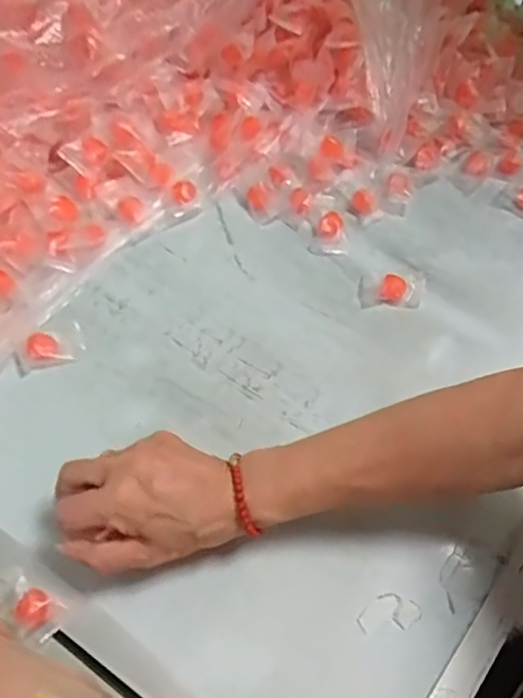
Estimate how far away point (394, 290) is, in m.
0.49
